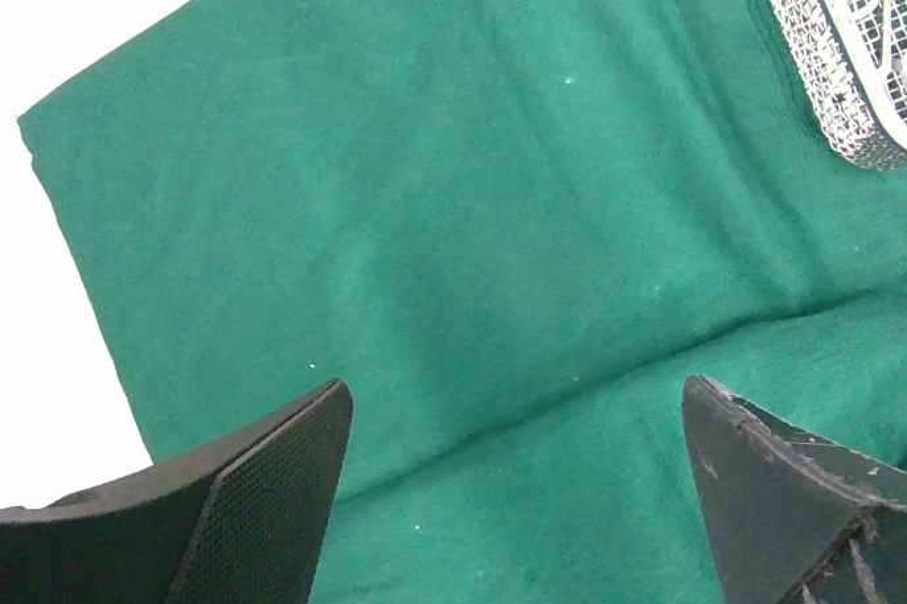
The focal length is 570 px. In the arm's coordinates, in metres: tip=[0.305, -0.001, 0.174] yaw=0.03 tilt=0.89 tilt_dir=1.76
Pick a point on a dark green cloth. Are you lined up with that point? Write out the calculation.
Dark green cloth: at (504, 208)
Going straight down, the gripper lands at: (573, 355)
Error right in the image ≈ -0.037 m
Error up in the image ≈ 0.078 m
Image right, in the arm's axes = (cos(yaw), sin(yaw)) = (cos(0.03), sin(0.03)) = (1.000, 0.030)
Image up, in the arm's axes = (-sin(yaw), cos(yaw)) = (-0.030, 1.000)
Move = error right * image right + error up * image up = -0.037 * (1.000, 0.030) + 0.078 * (-0.030, 1.000) = (-0.039, 0.077) m
New position = tip + move = (0.305, -0.001) + (-0.039, 0.077) = (0.266, 0.076) m
Length of the move = sqrt((-0.039)^2 + 0.077^2) = 0.086 m
Lined up (within 0.02 m)? 0.086 >= 0.02, so no
